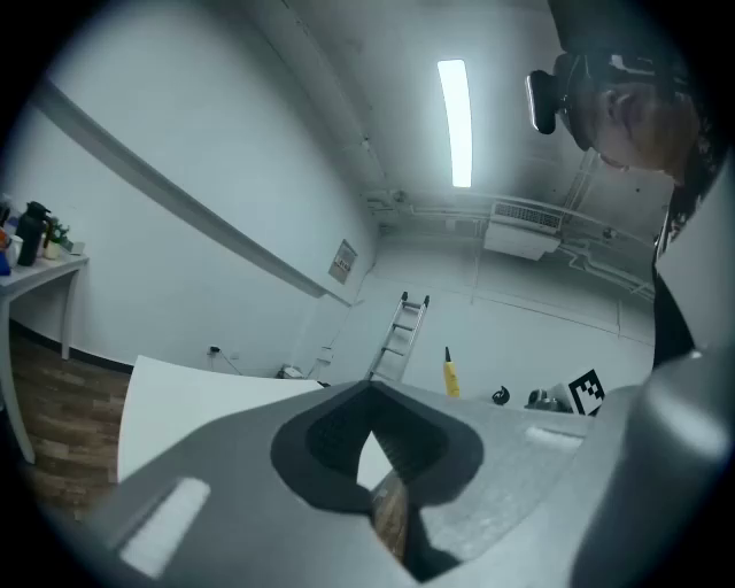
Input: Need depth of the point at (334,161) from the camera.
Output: Approximately 202.5 centimetres.
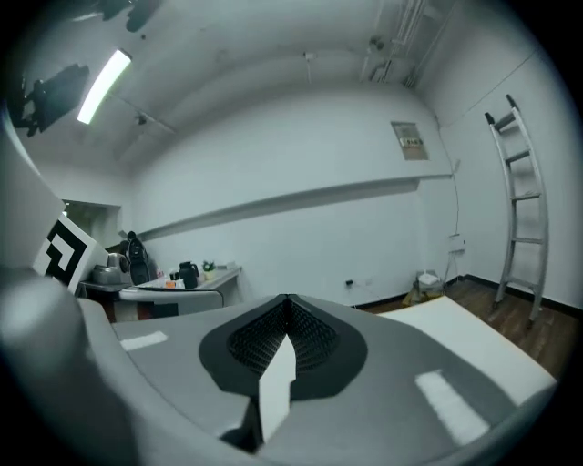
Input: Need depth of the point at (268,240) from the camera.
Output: Approximately 177.5 centimetres.
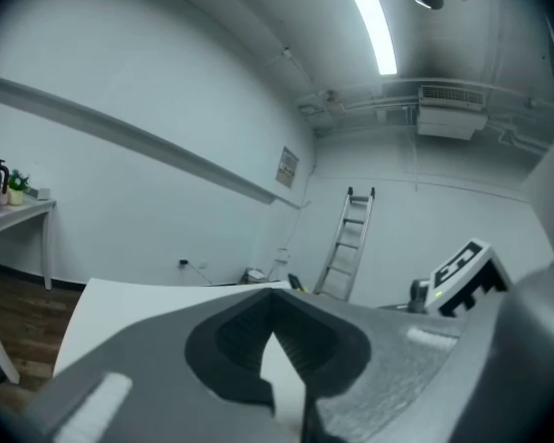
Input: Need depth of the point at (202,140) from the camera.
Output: Approximately 136.0 centimetres.
